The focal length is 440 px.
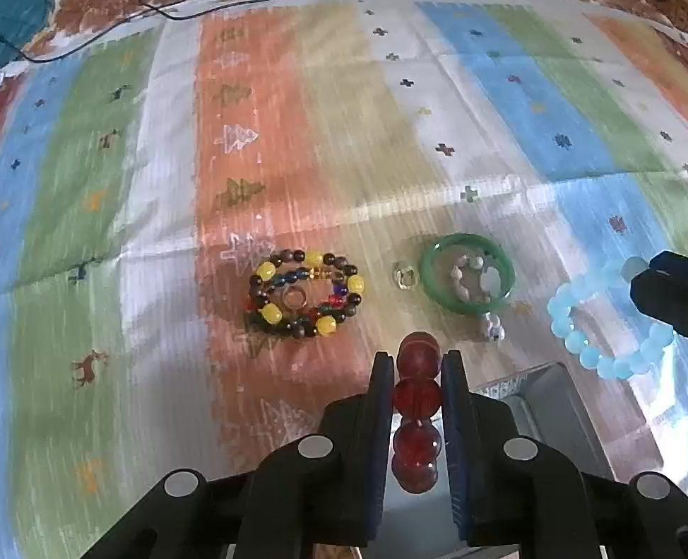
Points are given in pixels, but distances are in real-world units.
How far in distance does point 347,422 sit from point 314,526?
28mm

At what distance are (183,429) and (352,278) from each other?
6.45 inches

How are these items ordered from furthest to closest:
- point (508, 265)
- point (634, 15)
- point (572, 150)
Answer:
point (634, 15) > point (572, 150) > point (508, 265)

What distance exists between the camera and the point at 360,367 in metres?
0.291

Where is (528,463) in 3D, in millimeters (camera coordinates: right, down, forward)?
(32, 34, 69)

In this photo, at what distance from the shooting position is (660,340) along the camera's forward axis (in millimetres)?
141

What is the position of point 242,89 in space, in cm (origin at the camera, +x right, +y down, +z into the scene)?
(-11.6, -20.2, 43.2)

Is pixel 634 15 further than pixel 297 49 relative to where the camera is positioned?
Yes

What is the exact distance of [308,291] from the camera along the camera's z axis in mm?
320

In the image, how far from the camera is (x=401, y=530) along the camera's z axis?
9.14 inches

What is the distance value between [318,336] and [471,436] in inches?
8.94

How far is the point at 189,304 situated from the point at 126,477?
0.133 meters

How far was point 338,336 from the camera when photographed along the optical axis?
30.3cm

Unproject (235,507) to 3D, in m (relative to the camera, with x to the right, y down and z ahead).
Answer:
(-0.022, 0.042, 0.072)

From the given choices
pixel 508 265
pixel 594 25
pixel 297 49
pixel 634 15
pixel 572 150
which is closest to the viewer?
pixel 508 265

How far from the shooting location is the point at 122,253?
1.071 ft

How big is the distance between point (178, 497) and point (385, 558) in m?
0.208

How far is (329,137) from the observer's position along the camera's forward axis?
15.72 inches

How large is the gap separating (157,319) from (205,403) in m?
0.075

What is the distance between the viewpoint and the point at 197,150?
38.8cm

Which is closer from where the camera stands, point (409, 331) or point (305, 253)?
point (409, 331)

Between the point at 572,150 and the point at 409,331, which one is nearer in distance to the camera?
the point at 409,331

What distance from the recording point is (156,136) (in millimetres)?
397
